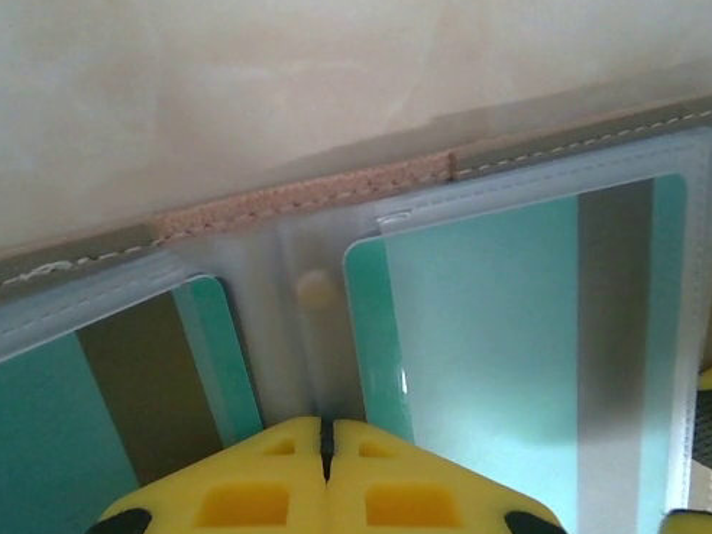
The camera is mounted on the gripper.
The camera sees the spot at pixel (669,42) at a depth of 9.3 centimeters.
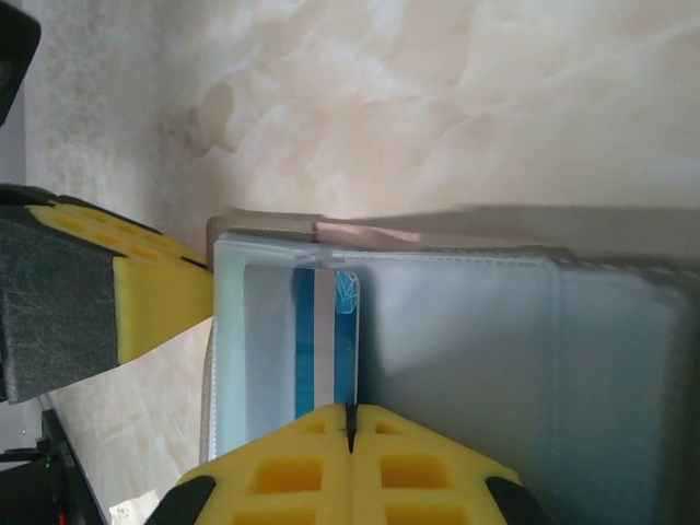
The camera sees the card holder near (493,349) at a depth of 7.3 centimeters.
